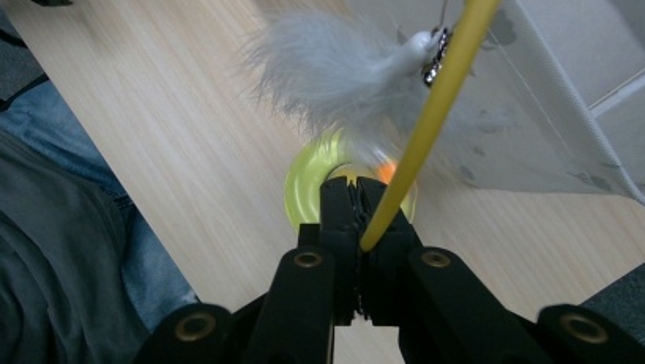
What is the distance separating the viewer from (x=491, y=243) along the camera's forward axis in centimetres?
36.0

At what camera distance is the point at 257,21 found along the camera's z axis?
0.368 m

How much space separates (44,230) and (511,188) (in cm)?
45.3

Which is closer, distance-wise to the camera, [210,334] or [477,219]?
[210,334]

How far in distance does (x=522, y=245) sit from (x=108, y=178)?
1.609 ft

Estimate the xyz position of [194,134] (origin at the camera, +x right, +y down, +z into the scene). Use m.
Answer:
(-0.139, -0.051, 0.372)

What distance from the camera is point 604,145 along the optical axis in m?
0.164

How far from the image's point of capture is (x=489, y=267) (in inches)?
14.18

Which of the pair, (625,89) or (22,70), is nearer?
(625,89)

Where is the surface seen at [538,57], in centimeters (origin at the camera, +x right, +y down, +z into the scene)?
(10.6, -6.1, 16.8)

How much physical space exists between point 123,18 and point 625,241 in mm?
587

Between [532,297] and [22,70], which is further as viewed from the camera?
[22,70]

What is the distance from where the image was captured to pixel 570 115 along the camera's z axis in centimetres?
17.1

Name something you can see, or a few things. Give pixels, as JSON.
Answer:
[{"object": "white feather tuft", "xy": [335, 70]}, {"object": "yellow disc", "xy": [303, 191]}, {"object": "thin yellow wand", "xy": [429, 114]}]

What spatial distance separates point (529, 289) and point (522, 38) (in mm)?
289

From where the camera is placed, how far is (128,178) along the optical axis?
375 mm

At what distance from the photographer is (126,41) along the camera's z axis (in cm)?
37.5

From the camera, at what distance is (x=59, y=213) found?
1.181 feet
